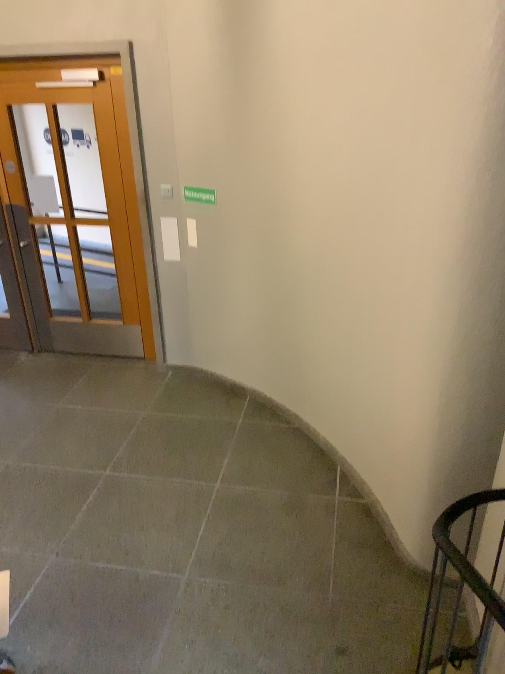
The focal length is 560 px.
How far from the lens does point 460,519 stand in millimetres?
2514

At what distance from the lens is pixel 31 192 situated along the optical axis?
4.47 metres

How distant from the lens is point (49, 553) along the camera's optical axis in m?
2.94

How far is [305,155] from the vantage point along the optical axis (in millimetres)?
3143

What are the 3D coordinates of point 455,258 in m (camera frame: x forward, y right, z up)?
(2.16, 0.79, 0.28)

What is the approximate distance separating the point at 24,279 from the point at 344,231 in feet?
9.80

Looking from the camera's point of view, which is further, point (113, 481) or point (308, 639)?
point (113, 481)

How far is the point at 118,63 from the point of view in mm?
3789

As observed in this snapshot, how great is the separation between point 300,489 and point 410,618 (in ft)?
3.23

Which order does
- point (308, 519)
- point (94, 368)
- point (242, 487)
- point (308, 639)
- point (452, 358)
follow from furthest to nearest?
point (94, 368) > point (242, 487) > point (308, 519) > point (308, 639) > point (452, 358)

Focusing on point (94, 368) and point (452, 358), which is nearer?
point (452, 358)

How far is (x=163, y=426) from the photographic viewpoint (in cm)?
398

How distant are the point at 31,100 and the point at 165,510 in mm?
3109

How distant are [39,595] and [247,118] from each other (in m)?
2.89

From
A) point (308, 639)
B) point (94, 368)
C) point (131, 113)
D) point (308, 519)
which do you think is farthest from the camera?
point (94, 368)

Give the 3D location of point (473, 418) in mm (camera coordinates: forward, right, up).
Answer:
(2307, 918, -368)

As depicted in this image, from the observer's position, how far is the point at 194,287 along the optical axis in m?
4.31

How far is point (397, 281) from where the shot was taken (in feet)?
8.55

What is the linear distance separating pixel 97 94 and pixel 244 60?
1.26m

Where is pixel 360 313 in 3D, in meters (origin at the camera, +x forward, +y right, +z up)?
(3.00, 0.59, 0.09)

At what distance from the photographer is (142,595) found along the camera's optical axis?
271cm

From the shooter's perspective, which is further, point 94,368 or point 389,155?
point 94,368

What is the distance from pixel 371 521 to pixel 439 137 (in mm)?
2030
